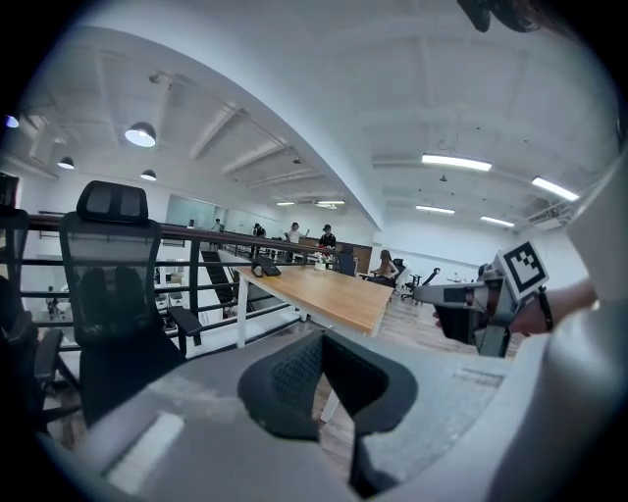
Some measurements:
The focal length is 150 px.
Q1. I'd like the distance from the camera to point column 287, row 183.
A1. I'd say 5.76 meters.

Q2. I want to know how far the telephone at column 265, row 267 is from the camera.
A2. 0.98 meters or so.

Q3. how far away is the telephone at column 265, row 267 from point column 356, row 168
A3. roughly 2.69 meters

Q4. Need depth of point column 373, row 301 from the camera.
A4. Roughly 0.84 meters from the viewpoint.

